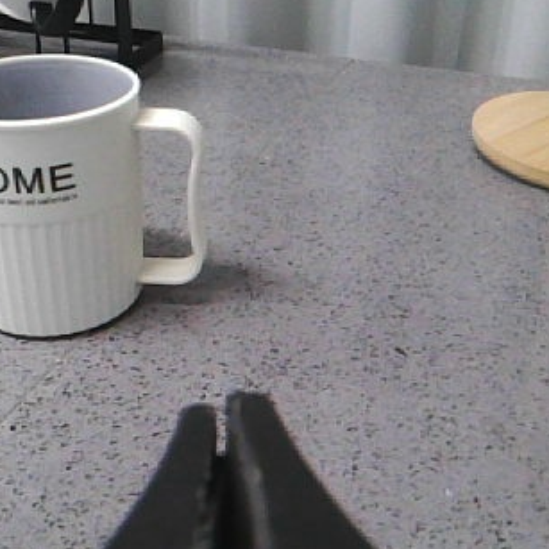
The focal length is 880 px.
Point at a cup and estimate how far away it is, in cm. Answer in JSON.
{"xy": [34, 129], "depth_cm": 31.2}
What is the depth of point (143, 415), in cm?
32.0
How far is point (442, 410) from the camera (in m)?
0.325
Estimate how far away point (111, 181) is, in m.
0.340
